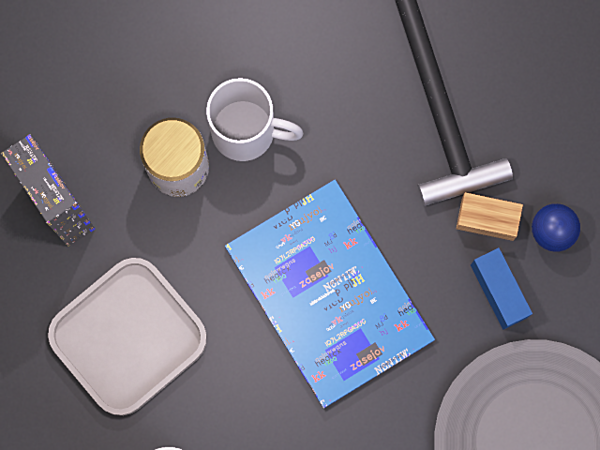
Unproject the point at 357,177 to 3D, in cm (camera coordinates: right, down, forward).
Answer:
(6.9, -5.7, 205.1)

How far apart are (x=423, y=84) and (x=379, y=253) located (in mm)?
212

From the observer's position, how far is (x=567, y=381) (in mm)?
2004

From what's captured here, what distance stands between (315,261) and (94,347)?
0.28 meters

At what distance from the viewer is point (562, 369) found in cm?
200.3

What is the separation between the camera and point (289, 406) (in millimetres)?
2007

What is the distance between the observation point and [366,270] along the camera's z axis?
2.02m

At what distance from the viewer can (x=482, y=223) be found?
2008mm

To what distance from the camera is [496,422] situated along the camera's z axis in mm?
2000

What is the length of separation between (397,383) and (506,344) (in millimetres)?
137

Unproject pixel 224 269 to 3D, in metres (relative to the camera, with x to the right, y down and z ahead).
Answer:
(-0.090, 0.053, 2.033)

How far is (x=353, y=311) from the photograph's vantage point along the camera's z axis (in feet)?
6.59

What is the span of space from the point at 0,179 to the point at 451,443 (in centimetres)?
62.1

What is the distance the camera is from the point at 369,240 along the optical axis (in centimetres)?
202.2
